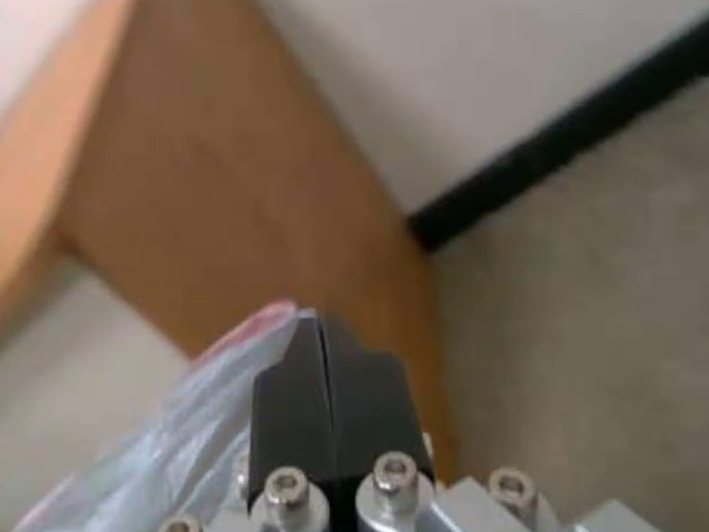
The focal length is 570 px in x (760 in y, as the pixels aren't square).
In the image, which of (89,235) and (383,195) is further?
(383,195)

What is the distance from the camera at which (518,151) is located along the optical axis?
0.66m

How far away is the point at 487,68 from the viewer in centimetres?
60.3

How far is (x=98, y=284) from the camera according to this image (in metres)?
0.29

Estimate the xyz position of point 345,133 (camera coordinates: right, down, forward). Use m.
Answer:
(-0.013, -0.109, 0.628)

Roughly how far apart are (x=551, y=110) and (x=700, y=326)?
0.22m

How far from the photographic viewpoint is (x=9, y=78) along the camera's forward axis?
579 mm

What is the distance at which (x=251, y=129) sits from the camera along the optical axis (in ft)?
1.50

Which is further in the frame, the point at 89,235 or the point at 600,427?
the point at 600,427

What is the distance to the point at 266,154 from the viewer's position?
0.47m

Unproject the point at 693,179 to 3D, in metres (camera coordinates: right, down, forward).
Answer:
(0.322, -0.062, 0.579)

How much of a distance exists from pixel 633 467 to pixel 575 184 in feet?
0.81

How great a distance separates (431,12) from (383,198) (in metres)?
0.17

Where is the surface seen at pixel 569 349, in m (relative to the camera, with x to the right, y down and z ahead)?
(0.208, 0.062, 0.582)

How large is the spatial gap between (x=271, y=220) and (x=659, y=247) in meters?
0.38

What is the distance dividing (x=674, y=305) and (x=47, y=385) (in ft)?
1.73

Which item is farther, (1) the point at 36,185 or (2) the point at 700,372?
(2) the point at 700,372

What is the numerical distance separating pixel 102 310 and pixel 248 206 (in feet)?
0.46

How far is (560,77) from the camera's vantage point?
61.3 centimetres

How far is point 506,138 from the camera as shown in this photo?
0.66 m

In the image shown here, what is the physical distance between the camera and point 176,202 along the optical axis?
0.35 m

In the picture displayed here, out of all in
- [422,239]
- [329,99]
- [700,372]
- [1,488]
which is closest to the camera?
[1,488]

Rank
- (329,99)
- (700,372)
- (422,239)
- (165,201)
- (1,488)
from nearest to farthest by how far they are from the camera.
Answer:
(165,201), (1,488), (700,372), (329,99), (422,239)
